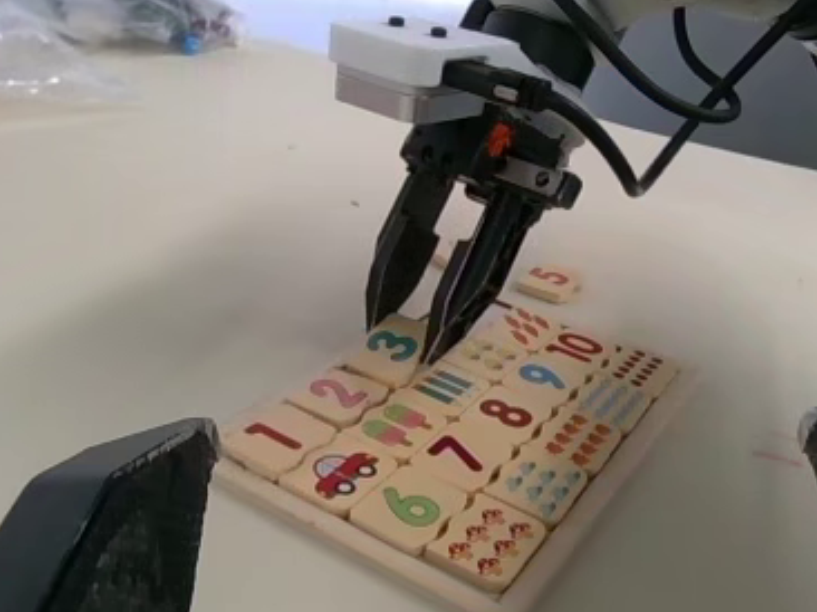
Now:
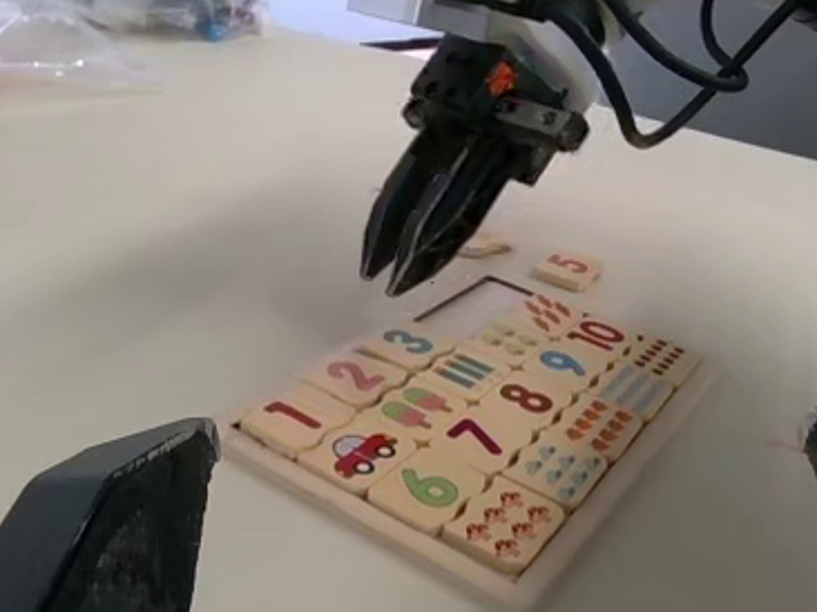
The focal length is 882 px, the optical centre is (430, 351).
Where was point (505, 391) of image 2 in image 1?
[485, 407]
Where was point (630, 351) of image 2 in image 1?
[609, 363]
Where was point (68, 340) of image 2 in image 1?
[45, 364]
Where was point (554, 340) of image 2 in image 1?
[533, 353]
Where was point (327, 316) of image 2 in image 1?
[306, 333]
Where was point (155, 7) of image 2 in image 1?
[129, 22]
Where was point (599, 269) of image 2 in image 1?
[579, 280]
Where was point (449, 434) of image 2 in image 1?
[430, 451]
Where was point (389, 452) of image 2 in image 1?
[370, 471]
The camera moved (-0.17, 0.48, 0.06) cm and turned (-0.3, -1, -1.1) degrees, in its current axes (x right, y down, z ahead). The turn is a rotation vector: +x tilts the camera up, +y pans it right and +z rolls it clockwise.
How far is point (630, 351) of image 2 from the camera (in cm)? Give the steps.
In image 1: (609, 363)
Lens distortion: small
With the camera's turn undone = (609, 363) rotated by (0.3, 1, 1.1) degrees = (625, 362)
Parallax in y = 362 - 351 = 11 px
Pixels from centre = 362 - 351 = 11 px
Depth = (focal length * move down - pixels from centre * move ahead) / parallax = (882 * 0.48 - 11 * 0.06) / 11 = (423.36 - 0.66) / 11 = 422.7 / 11 = 38.4 cm
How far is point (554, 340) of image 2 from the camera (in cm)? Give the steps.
In image 1: (533, 353)
Lens distortion: small
With the camera's turn undone = (533, 353) rotated by (0.3, 1, 1.1) degrees = (549, 351)
Parallax in y = 351 - 340 = 11 px
Pixels from centre = 351 - 351 = 0 px
Depth = (focal length * move down - pixels from centre * move ahead) / parallax = (882 * 0.48 - 0 * 0.06) / 11 = (423.36 - 0) / 11 = 423.36 / 11 = 38.5 cm
